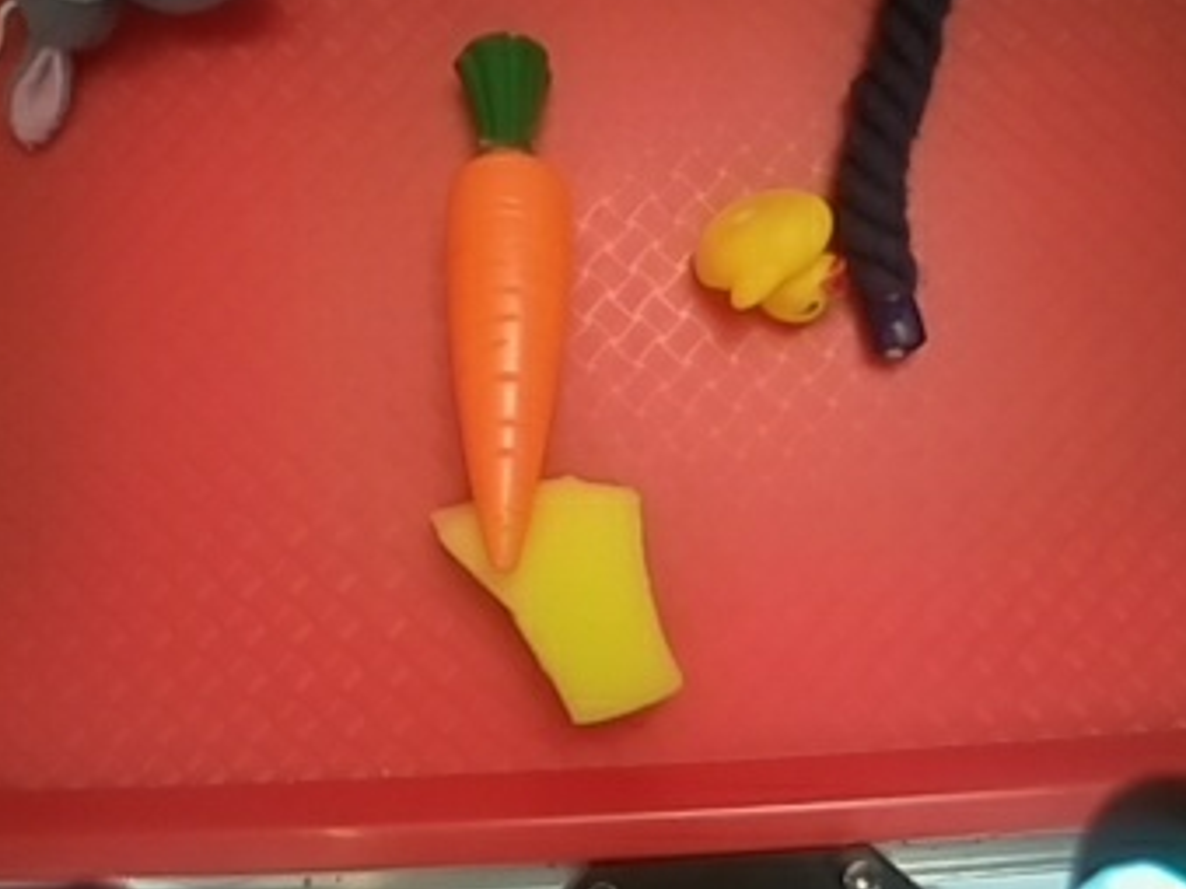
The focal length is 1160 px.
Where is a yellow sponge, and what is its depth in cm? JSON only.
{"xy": [572, 593], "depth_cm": 24.5}
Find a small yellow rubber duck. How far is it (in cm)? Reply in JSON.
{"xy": [778, 253], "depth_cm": 25.5}
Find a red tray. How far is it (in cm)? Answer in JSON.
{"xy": [627, 810], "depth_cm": 25.5}
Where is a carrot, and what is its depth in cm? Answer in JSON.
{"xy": [512, 292], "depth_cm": 24.9}
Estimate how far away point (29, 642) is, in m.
0.27
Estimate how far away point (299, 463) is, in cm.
27.3
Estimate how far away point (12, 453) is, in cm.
27.2
